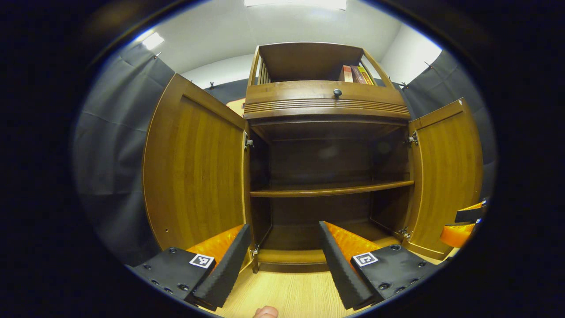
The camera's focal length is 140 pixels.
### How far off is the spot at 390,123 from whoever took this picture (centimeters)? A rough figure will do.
About 34 centimeters

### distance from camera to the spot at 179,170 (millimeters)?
About 170 millimeters

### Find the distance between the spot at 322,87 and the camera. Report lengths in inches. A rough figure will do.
About 15 inches

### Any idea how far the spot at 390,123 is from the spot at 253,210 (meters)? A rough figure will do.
About 0.55 meters

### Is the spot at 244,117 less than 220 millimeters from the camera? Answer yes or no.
No

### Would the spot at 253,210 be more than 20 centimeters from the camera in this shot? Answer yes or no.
Yes

